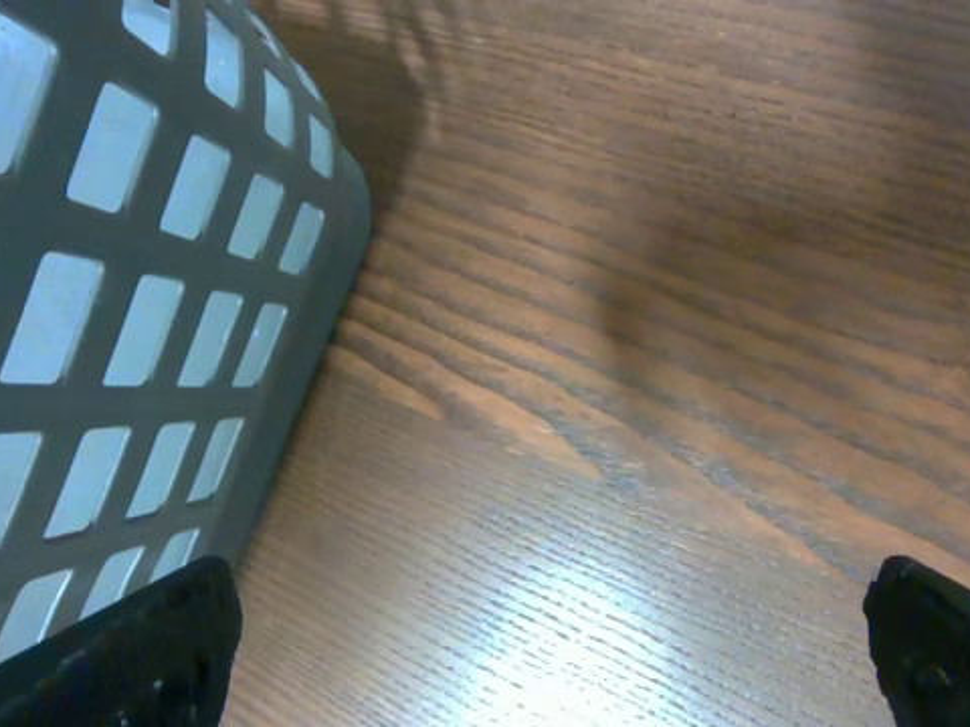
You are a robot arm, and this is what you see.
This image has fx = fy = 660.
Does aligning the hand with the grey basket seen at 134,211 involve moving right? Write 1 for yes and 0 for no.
0
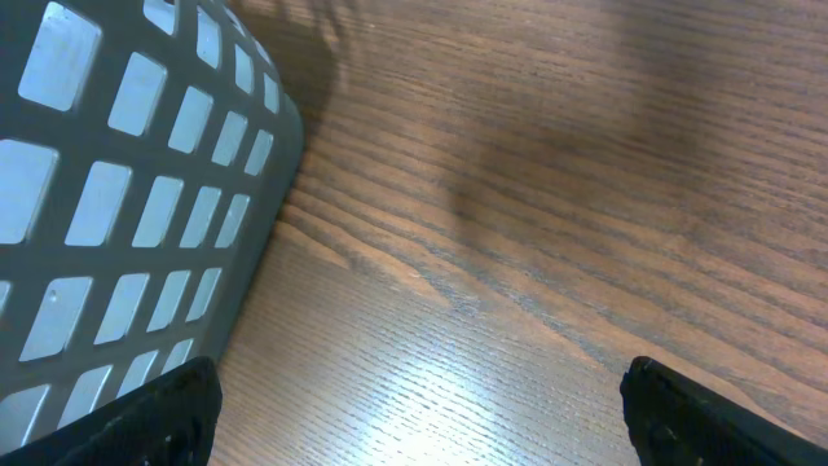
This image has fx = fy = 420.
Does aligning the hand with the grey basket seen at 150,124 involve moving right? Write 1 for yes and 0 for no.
0
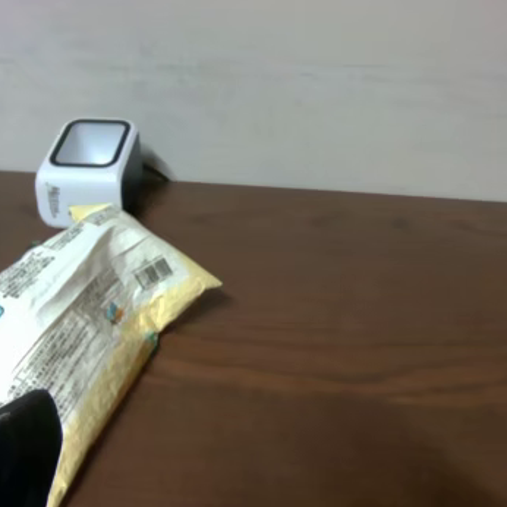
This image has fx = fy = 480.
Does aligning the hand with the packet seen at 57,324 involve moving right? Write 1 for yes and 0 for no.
0
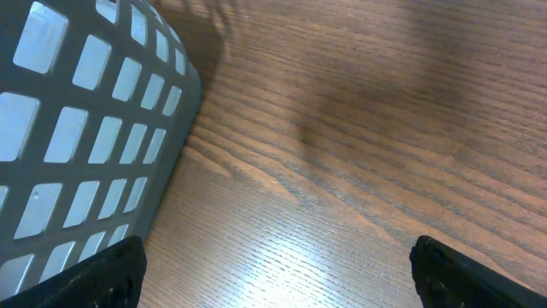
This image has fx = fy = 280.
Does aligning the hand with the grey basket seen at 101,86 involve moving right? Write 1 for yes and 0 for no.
0
